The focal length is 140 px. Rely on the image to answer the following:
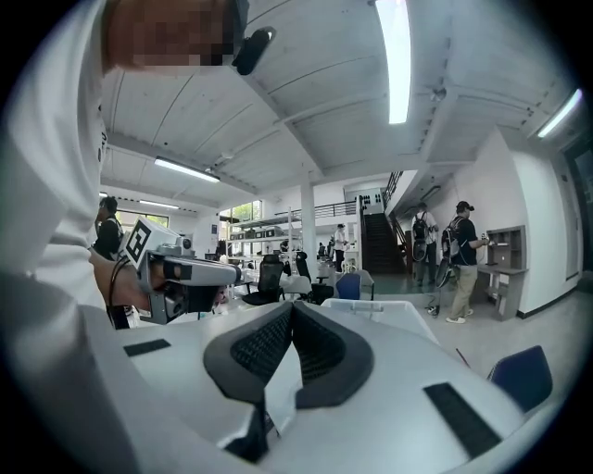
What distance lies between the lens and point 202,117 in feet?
4.12

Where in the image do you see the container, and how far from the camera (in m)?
(395, 309), 0.560 m

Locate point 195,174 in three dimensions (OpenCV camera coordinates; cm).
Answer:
(-180.0, -105.5, 203.5)

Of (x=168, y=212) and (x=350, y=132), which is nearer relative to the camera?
(x=350, y=132)

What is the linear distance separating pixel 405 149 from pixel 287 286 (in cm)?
320.9

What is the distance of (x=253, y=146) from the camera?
2.04 m

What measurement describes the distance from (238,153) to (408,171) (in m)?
3.69

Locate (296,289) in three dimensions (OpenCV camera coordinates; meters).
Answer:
(-0.003, 0.845, 2.056)

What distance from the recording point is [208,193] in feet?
12.32

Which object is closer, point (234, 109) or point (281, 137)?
point (234, 109)

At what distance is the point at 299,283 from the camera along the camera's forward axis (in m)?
2.11

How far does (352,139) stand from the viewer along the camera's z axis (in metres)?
1.90

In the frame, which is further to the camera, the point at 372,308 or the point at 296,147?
the point at 296,147

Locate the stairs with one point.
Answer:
[378,243]

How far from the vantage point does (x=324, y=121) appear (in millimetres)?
1587

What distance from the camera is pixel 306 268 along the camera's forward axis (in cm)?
259.5

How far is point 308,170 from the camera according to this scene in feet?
9.65

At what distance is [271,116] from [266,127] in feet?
0.75

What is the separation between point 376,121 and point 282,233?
2.58 m
